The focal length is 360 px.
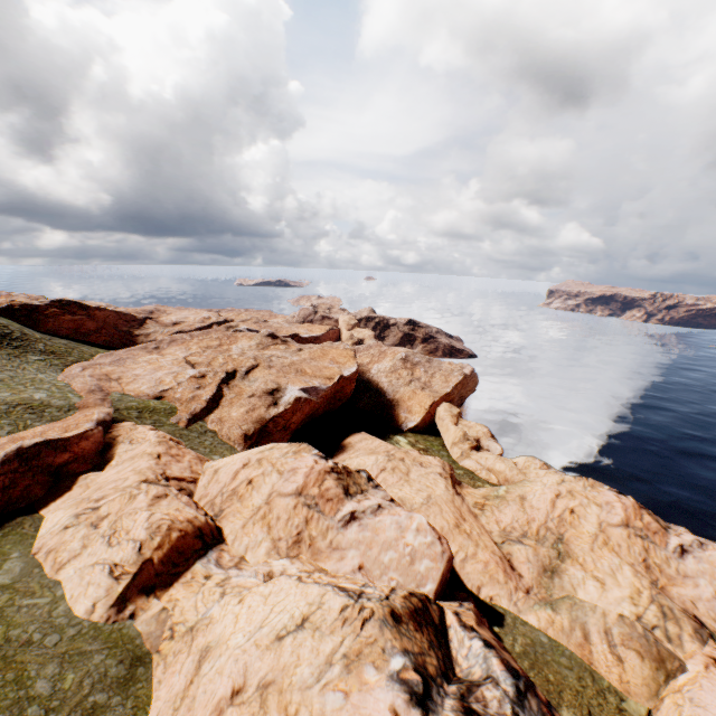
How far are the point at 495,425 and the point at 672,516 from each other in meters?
25.1

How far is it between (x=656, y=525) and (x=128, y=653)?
35.3 m

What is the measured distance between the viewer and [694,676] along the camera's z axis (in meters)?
18.2

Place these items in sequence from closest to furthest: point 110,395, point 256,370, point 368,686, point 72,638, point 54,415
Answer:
1. point 368,686
2. point 72,638
3. point 54,415
4. point 110,395
5. point 256,370

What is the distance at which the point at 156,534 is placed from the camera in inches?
730

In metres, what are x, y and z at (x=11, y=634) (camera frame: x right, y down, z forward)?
(-13.53, 10.82, 13.99)

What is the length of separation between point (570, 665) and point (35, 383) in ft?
171

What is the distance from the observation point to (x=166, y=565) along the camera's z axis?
58.8 ft

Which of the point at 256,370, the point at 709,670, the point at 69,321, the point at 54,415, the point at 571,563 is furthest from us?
the point at 69,321

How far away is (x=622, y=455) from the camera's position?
54.9 metres

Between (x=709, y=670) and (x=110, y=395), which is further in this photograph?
(x=110, y=395)

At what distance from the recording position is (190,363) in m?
53.7

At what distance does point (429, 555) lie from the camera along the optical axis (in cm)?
2122

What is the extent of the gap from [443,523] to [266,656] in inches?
753

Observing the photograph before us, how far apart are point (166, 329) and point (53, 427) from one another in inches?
2012

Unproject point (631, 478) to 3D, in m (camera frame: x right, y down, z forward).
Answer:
(37.68, 16.57, 49.31)

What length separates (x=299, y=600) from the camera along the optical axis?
44.0ft

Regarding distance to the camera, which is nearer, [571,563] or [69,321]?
[571,563]

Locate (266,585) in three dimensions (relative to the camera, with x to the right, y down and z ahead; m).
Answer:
(-3.89, 9.72, 15.28)

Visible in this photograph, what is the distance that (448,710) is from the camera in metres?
10.1

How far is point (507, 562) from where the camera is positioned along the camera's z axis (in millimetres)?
26359

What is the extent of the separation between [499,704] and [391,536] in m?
11.2

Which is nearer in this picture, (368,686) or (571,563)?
(368,686)
